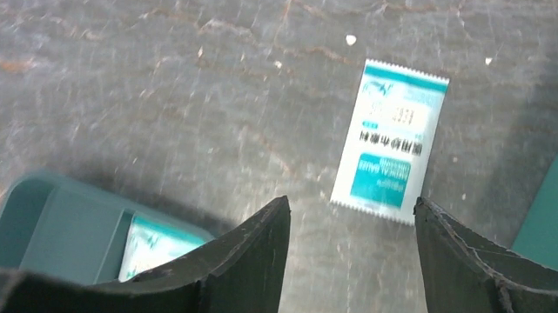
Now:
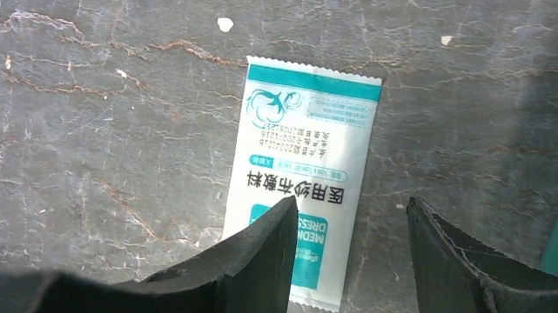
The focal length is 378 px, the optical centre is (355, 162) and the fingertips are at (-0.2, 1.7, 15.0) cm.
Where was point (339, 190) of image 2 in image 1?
[419, 146]
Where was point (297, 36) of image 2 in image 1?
[396, 50]
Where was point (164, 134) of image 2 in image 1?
[303, 104]
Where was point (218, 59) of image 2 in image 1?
[344, 61]
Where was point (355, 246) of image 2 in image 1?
[426, 183]
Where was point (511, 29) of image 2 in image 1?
[527, 58]
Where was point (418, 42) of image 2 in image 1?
[471, 60]
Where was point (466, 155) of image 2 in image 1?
[497, 130]
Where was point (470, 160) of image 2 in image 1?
[500, 133]
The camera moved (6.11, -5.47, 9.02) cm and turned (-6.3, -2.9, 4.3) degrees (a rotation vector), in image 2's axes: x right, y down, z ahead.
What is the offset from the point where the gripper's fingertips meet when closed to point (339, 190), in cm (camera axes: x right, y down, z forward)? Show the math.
In image 1: (419, 146)
Lens distortion: small
Corrected for the turn = (419, 146) rotated by (6.3, 2.9, -4.3) degrees = (437, 98)
Shift in x = 437 - 339 = 98 px
Pixels from centre = 437 - 355 = 82 px
Depth = (focal length * move right - pixels from centre * move ahead) / shift = (378 * 6.11 - 82 * 9.02) / 98 = (2309.58 - 739.64) / 98 = 1569.94 / 98 = 16.0 cm
Right of the camera = (x - centre x) * depth / focal length = (339 - 355) * 16.0 / 378 = -0.7 cm
Down from the camera = (y - centre y) * depth / focal length = (190 - 162) * 16.0 / 378 = 1.2 cm
Offset = (right, down, depth) - fingertips = (-0.7, 1.2, 16.0) - (-0.2, 1.7, 15.0) = (-0.5, -0.5, 1.0) cm
Between the fingers? maybe
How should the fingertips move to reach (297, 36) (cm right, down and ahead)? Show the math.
In image 1: (396, 50)
Lens distortion: small
Corrected for the turn = (396, 50) rotated by (6.3, 2.9, -4.3) degrees = (407, -1)
Shift in x = 407 - 297 = 110 px
Pixels from centre = 407 - 355 = 52 px
Depth = (focal length * move right - pixels from centre * move ahead) / shift = (378 * 6.11 - 52 * 9.02) / 110 = (2309.58 - 469.04) / 110 = 1840.54 / 110 = 16.7 cm
Right of the camera = (x - centre x) * depth / focal length = (297 - 355) * 16.7 / 378 = -2.6 cm
Down from the camera = (y - centre y) * depth / focal length = (36 - 162) * 16.7 / 378 = -5.6 cm
Offset = (right, down, depth) - fingertips = (-2.6, -5.6, 16.7) - (-0.2, 1.7, 15.0) = (-2.4, -7.3, 1.7) cm
Between the fingers? no
